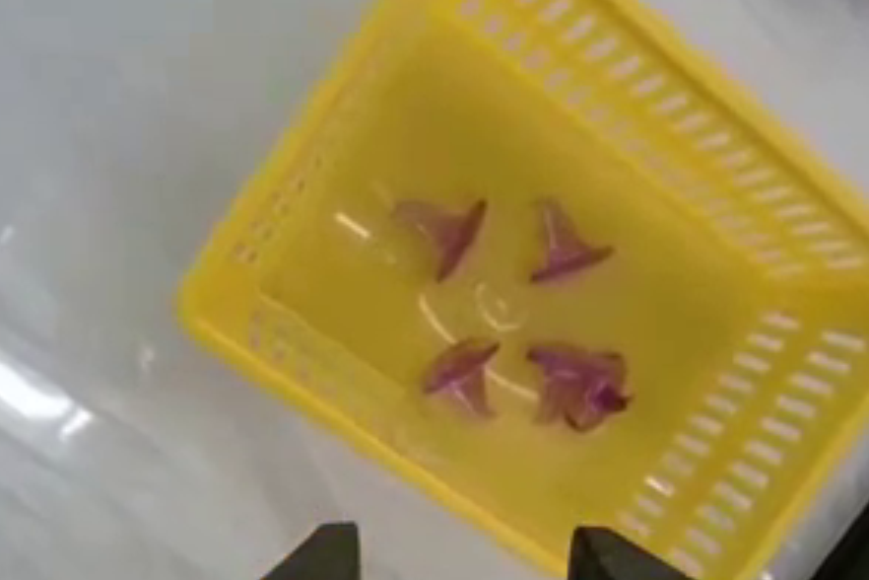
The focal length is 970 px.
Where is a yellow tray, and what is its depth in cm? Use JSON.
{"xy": [515, 93], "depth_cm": 25.4}
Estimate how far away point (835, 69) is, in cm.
27.3
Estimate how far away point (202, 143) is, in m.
0.246
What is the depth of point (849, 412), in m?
0.232
